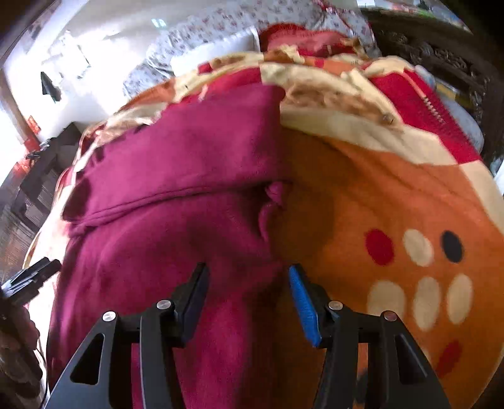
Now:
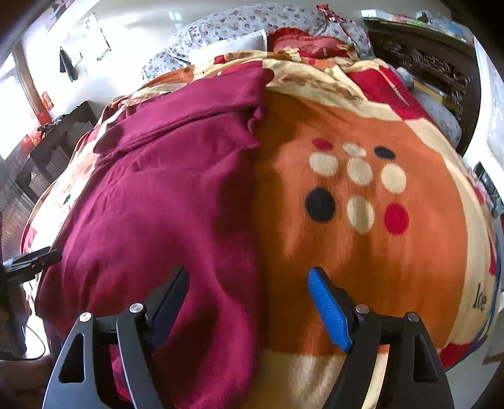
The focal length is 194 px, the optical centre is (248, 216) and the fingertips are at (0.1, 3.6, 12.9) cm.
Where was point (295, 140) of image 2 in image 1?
[338, 240]
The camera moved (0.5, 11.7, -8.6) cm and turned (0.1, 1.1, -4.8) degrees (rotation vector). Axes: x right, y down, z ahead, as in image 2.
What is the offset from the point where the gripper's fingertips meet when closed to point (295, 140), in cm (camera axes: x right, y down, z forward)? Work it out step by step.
Same point in image 1: (338, 240)
Lens distortion: too large to triangulate
Depth by eye ≈ 21.7 cm
Right of the camera ≈ 5.7 cm
Down from the camera ≈ -9.3 cm
Offset = (right, down, depth) − fingertips = (5.7, -9.3, 21.7) − (0.1, 3.6, 12.9) = (5.6, -12.9, 8.8) cm
Between the fingers? no
